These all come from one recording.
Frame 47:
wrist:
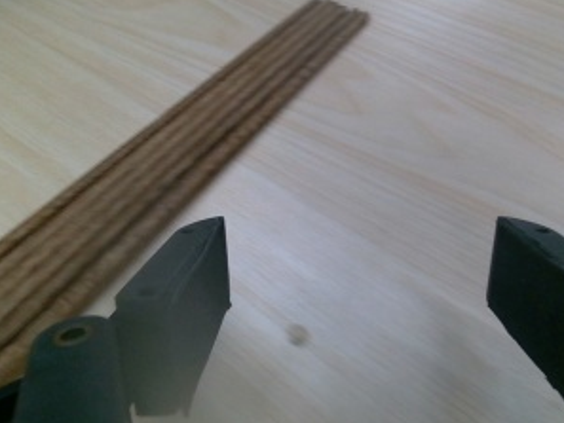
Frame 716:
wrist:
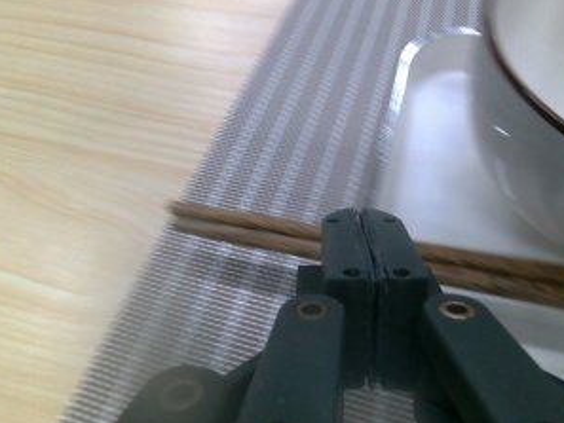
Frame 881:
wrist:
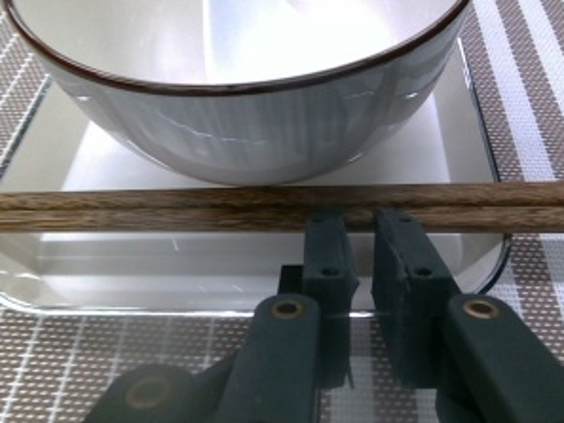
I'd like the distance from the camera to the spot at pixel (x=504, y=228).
Depth: 105 mm.
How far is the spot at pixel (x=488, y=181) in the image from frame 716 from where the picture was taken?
About 152 mm from the camera.
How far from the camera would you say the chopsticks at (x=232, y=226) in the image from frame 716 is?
134 mm.
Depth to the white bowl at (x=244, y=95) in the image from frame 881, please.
It's about 75 mm away.
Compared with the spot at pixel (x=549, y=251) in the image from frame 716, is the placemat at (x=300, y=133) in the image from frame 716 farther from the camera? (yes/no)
Yes
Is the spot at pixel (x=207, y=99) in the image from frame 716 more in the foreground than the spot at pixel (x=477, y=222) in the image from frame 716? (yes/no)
No
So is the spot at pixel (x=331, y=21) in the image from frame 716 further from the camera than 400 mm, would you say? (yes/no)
No
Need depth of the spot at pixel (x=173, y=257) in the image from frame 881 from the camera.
Around 132 mm.
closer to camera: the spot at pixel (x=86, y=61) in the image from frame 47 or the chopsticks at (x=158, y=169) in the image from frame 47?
the chopsticks at (x=158, y=169) in the image from frame 47
